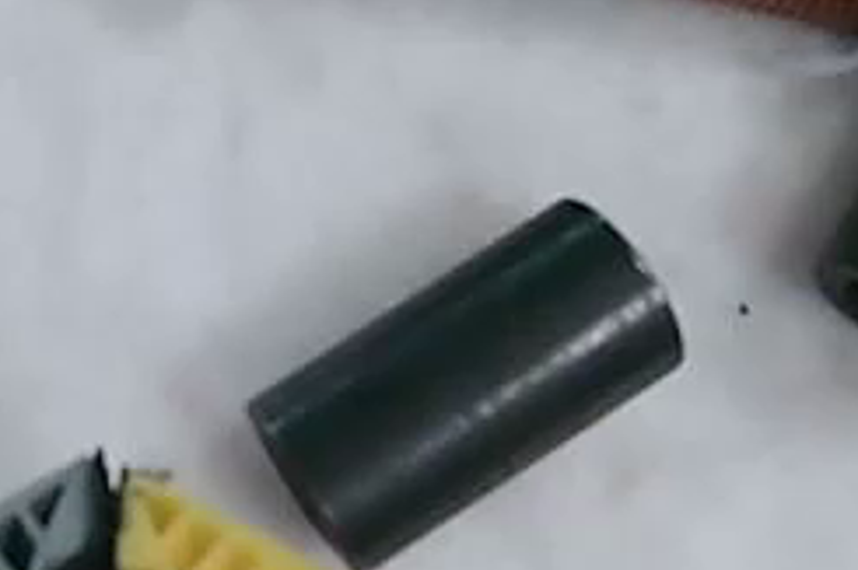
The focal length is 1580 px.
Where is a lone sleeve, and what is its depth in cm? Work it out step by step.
Position in the image: (464, 379)
Opposite edges: (295, 495), (643, 266)
Apparent span = √((643 - 295)² + (495 - 266)²) = 417 px
True span ≈ 3.8 cm
Depth = focal length · true span / apparent span = 1580 · 3.8 / 417 = 14.4 cm
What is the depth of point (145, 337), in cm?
15.3
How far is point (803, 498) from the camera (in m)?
0.148
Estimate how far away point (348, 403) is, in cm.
14.4
